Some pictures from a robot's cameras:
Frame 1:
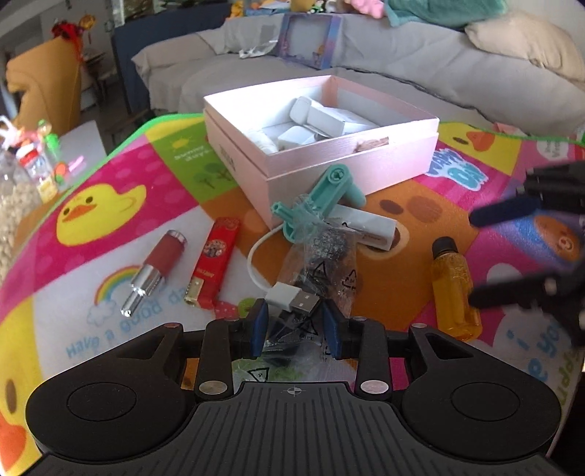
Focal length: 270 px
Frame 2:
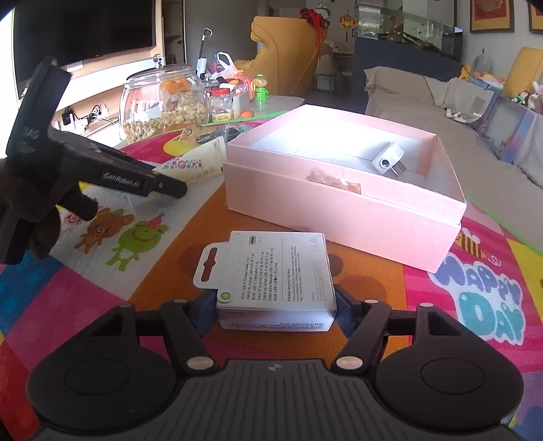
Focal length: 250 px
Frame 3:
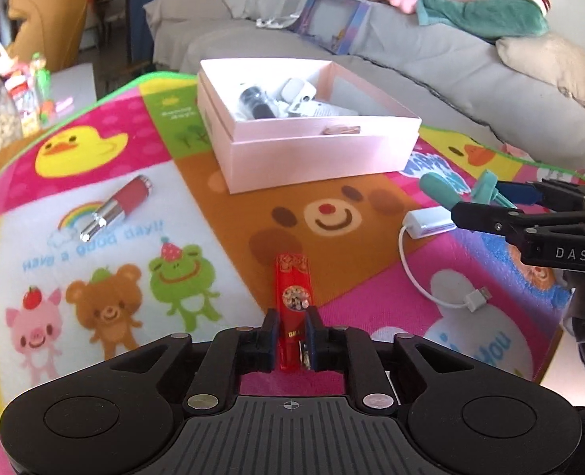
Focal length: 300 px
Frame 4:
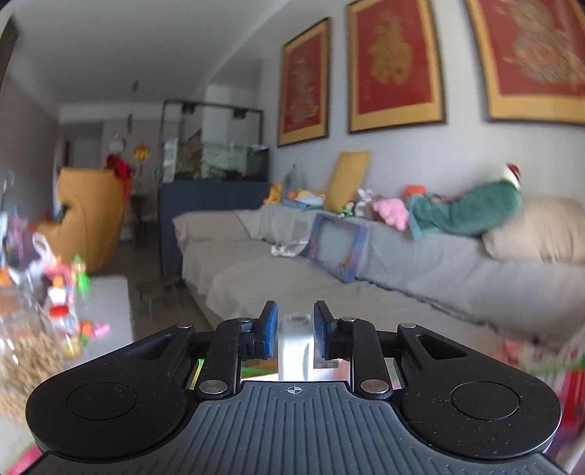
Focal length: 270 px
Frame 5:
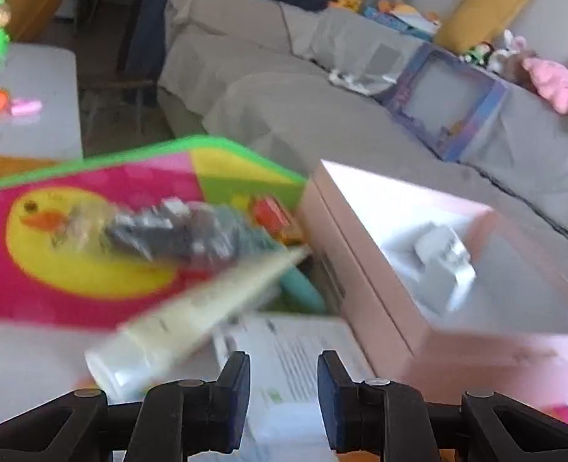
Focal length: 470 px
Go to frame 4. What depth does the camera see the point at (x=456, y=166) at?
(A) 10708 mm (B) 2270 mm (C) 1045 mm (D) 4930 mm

(C) 1045 mm

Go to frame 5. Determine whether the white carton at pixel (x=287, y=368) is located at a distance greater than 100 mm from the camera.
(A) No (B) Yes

(B) Yes

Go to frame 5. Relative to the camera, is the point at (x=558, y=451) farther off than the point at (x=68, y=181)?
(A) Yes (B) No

(B) No

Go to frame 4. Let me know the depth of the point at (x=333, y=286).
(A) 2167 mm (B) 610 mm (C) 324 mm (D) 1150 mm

(D) 1150 mm

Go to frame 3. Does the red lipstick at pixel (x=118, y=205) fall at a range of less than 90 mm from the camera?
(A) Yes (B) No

(B) No

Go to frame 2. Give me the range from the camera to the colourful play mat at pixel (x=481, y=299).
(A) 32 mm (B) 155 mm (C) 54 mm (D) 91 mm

(B) 155 mm

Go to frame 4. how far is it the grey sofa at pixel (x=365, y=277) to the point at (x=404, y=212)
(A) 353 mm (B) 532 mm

(A) 353 mm

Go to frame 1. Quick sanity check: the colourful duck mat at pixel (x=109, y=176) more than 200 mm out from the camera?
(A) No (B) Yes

(B) Yes

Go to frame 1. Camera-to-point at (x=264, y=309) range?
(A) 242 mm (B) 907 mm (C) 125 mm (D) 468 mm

(C) 125 mm

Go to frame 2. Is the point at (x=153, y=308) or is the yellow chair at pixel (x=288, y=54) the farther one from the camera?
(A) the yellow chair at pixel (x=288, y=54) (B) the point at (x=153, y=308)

(A) the yellow chair at pixel (x=288, y=54)

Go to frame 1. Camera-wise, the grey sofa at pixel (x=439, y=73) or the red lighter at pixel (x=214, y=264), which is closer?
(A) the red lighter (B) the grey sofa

(A) the red lighter

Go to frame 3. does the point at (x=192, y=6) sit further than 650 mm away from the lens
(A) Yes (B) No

(A) Yes

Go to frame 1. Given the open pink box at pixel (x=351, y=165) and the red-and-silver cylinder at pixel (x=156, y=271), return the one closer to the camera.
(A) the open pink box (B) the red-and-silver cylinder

(B) the red-and-silver cylinder

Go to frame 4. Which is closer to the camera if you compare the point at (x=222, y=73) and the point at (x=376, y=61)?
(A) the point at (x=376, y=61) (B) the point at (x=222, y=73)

(A) the point at (x=376, y=61)

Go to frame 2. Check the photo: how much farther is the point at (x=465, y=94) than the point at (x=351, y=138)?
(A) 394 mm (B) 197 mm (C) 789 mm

(C) 789 mm

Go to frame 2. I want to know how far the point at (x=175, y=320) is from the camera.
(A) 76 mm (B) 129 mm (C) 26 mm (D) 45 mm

(A) 76 mm

